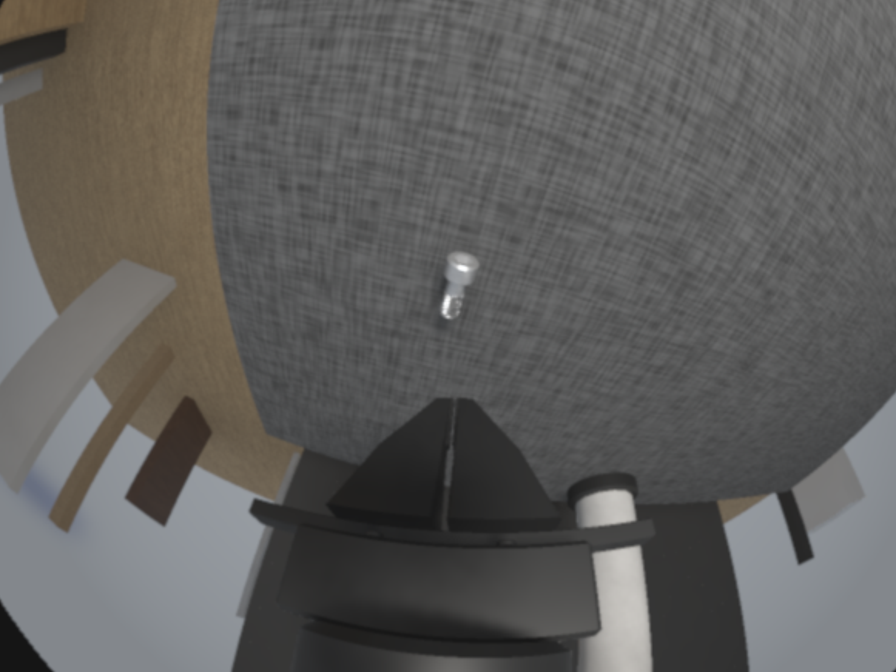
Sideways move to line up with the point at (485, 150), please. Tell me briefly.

Maybe 1.0 cm to the right.

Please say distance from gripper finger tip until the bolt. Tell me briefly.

Estimated at 8.0 cm.

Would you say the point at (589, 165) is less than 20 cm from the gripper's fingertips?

yes

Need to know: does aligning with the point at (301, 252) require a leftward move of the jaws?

yes

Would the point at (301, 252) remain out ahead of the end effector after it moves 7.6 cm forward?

yes

